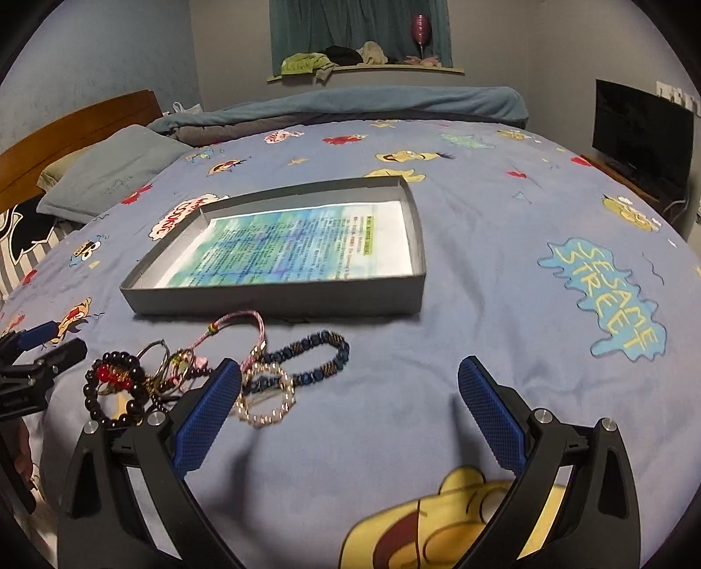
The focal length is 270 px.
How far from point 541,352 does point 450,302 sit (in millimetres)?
78

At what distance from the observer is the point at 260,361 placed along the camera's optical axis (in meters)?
0.17

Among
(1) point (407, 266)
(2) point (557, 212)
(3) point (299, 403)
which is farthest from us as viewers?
(2) point (557, 212)

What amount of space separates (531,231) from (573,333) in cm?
14.2

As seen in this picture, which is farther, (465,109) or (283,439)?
(465,109)

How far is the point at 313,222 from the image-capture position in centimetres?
30.7

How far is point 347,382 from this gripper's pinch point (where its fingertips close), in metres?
0.03

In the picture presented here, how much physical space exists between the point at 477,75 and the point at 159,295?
8.317 ft

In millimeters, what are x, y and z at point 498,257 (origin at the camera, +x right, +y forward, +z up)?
(138, 216, 27)

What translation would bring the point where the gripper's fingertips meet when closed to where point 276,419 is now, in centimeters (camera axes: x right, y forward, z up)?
(-4.0, 0.3, -3.7)

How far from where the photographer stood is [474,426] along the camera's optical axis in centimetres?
11.5

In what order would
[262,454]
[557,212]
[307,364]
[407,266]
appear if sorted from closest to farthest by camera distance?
[262,454], [307,364], [407,266], [557,212]

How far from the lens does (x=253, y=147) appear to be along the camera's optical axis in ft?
2.50

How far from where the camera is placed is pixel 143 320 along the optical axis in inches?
8.77

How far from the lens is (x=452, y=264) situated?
0.22 meters

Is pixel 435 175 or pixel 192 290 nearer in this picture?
pixel 192 290

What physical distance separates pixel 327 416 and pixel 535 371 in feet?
0.43

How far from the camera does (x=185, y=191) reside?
21.02 inches

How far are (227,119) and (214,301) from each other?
1200 mm

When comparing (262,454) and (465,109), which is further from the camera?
(465,109)

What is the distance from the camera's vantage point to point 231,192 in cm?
46.1

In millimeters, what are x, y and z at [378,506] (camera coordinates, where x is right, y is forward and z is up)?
(15, 96, -104)

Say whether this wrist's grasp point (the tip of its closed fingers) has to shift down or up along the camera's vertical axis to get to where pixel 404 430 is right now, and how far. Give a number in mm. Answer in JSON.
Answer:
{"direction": "down", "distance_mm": 37}

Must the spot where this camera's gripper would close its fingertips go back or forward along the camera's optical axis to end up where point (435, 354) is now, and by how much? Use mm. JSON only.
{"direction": "forward", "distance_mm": 26}

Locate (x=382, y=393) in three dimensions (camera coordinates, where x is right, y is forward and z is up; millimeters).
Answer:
(20, 140, -59)

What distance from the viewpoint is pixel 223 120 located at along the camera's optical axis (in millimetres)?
982

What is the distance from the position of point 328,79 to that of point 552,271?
228.8 centimetres
